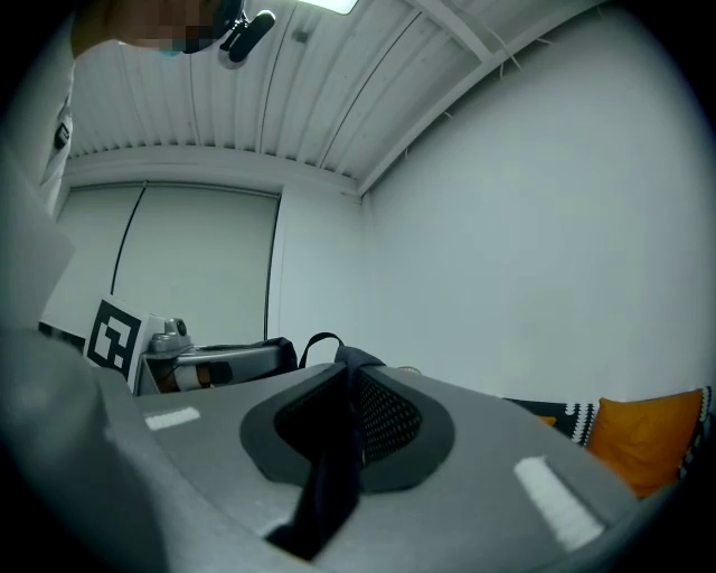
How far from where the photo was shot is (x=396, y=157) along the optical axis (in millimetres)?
1565

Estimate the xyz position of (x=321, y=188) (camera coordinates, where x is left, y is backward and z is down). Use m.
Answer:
(0.462, -1.978, -1.218)

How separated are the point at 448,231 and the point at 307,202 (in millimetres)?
1563

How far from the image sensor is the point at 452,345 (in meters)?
1.045

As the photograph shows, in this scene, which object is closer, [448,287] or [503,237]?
[503,237]

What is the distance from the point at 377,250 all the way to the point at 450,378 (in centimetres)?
144.9

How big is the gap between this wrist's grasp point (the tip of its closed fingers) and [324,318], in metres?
1.627

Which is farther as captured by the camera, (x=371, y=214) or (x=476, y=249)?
(x=371, y=214)

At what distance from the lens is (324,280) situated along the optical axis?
69.12 inches

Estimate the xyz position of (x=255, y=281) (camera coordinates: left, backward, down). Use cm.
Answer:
(105.9, -160.1, -2.1)

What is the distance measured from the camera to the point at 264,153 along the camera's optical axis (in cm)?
157.8

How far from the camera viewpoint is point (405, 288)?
1.501m

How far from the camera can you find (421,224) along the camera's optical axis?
54.72 inches

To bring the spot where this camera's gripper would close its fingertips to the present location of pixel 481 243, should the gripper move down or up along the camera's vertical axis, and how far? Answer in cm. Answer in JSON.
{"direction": "up", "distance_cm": 31.0}

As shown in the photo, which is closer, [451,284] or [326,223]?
[451,284]

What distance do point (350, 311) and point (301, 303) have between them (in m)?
0.530

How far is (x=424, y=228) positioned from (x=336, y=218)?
1088mm

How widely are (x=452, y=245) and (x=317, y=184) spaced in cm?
173.9

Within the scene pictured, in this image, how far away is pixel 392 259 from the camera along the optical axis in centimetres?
169.3

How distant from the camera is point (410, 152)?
1.525 m

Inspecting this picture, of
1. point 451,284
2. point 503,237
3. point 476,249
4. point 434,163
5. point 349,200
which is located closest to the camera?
point 503,237

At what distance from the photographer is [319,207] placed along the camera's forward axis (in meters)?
1.909

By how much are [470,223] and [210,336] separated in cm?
240.6

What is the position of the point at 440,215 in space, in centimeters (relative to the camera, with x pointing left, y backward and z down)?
(-66.0, -122.2, -54.5)

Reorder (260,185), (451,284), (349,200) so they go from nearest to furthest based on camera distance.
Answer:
(451,284) → (260,185) → (349,200)

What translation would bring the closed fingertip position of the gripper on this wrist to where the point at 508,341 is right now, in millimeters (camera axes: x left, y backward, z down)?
(-846, -623, 273)

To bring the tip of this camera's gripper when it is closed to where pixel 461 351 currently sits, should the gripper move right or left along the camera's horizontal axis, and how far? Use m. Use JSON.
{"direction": "right", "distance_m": 0.698}
